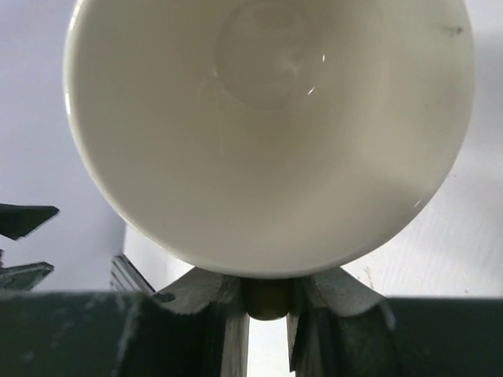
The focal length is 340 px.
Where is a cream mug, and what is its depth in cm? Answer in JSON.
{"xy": [270, 110], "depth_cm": 10.9}
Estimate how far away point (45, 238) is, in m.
0.740
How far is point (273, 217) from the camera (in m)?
0.089
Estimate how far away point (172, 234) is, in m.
0.080
